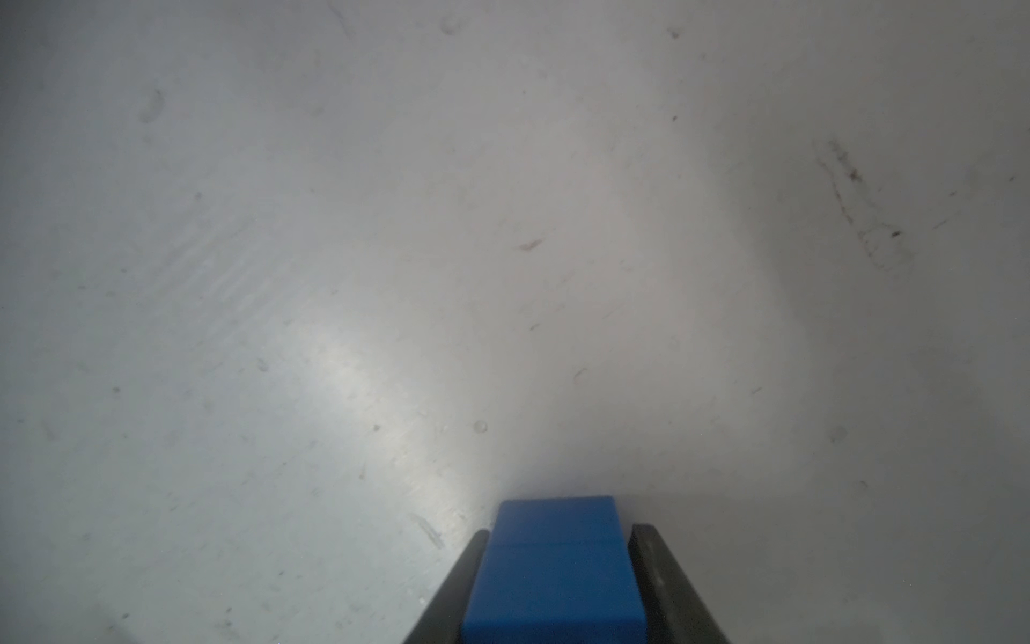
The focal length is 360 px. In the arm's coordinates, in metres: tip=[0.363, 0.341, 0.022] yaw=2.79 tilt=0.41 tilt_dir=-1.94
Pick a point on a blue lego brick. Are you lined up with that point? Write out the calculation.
Blue lego brick: pixel (556, 568)
Spot straight below the gripper: (543, 538)
Gap right in the picture ≈ 0.002 m
Gap up in the picture ≈ 0.006 m, ignoring height (the point only appears below the landing spot because of the viewpoint)
Picture right, in the arm's axes = (cos(yaw), sin(yaw)) = (cos(2.79), sin(2.79)) = (-0.939, 0.344)
Picture up, in the arm's axes = (-sin(yaw), cos(yaw)) = (-0.344, -0.939)
Move = gap right × picture right + gap up × picture up = 0.002 × (-0.939, 0.344) + 0.006 × (-0.344, -0.939) = (-0.004, -0.005) m
New position = tip + move = (0.363, 0.341) + (-0.004, -0.005) = (0.359, 0.336) m
Length of the move = √((-0.004)² + (-0.005)²) = 0.006 m
Lined up (within 0.02 m)? 0.006 < 0.02, so yes
